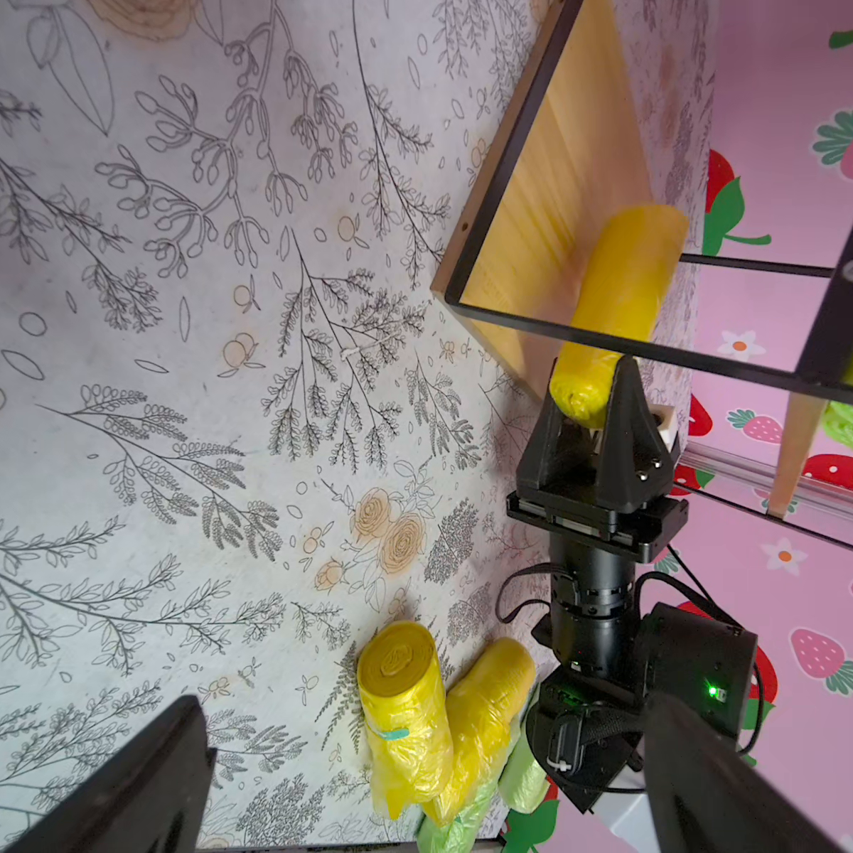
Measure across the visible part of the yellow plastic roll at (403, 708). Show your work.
Real span ≈ 11.5 cm
Opposite edges: (393, 623), (416, 802)
Span in the image = √((416 − 393)² + (802 − 623)²) = 180 px
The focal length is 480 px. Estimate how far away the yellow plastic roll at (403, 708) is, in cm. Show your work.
Distance = focal length × real span ÷ span in the image = 480 × 11.5 ÷ 180 = 30.7 cm
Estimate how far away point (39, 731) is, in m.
0.17
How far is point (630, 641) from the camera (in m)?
0.31
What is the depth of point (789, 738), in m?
0.67
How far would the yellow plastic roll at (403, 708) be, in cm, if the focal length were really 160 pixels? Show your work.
Distance = focal length × real span ÷ span in the image = 160 × 11.5 ÷ 180 = 10.2 cm
